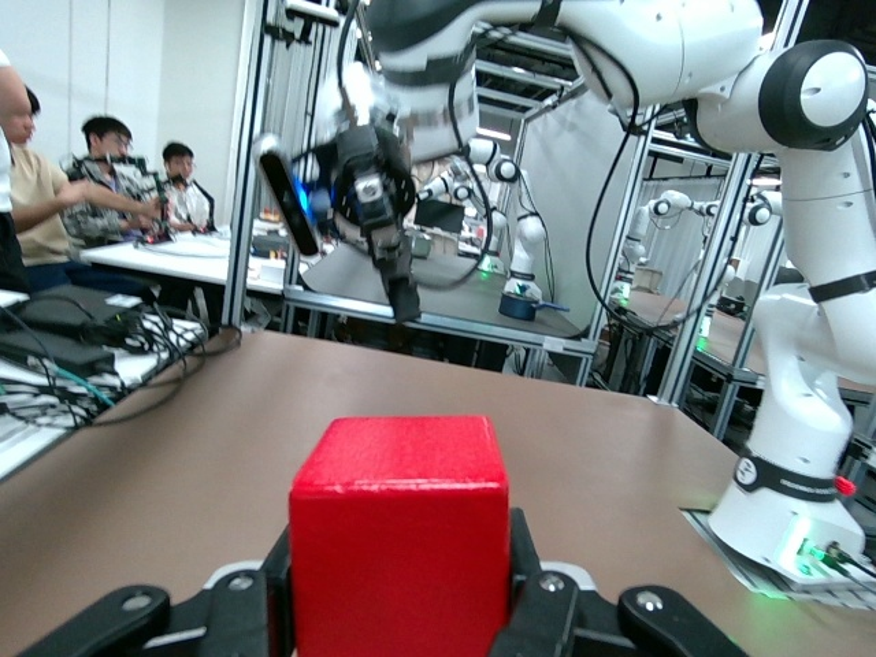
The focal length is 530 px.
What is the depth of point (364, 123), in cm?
46.6
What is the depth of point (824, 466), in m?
0.761
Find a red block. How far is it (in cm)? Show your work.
Position in the image: (400, 530)
Edge pixels: (290, 537), (508, 537)
Size in the image = 508 - 290 = 218 px
Physical size ≈ 4.9 cm
Distance from the camera = focal length * physical size / size in the image = 530 * 4.9 / 218 = 11.9 cm
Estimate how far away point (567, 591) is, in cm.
11.1
